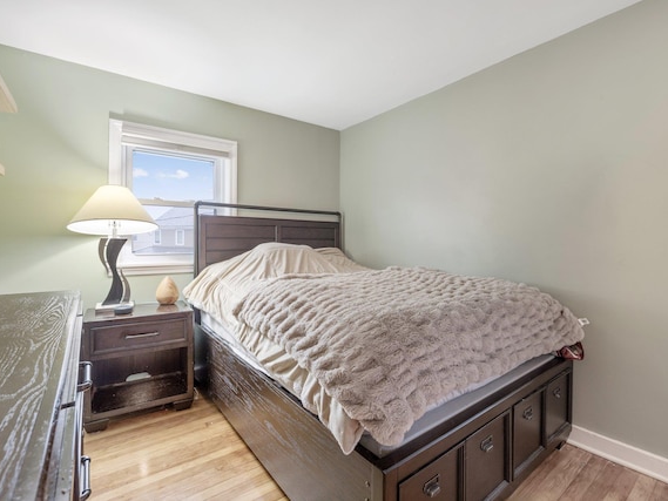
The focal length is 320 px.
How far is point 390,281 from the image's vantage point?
182 cm

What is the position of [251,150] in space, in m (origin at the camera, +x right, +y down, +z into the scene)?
(-0.74, -0.90, 2.92)

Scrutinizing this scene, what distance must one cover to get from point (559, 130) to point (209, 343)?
2.55 meters

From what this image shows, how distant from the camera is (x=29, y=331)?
0.83 m

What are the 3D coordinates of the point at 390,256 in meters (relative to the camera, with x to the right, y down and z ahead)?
(0.51, 0.05, 2.94)

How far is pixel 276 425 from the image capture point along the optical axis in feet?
4.59

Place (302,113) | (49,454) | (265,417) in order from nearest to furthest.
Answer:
(49,454)
(265,417)
(302,113)

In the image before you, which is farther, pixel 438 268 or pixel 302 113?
pixel 302 113

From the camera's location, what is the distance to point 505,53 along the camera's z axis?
2074 mm

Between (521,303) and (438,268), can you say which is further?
(438,268)

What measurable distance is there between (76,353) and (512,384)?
1557mm

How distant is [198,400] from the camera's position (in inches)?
89.6

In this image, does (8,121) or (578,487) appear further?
(8,121)

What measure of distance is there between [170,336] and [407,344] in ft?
5.54

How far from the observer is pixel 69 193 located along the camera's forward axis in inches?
86.3

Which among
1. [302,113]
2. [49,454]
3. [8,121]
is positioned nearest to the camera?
[49,454]

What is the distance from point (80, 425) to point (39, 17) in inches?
85.4

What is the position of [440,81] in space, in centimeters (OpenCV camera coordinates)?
(80, -127, 243)

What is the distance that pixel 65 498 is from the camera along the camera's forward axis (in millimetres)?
362

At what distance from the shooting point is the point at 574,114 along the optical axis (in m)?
1.83

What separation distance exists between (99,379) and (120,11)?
2191 mm

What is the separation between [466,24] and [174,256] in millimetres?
2545

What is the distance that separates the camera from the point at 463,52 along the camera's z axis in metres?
2.06
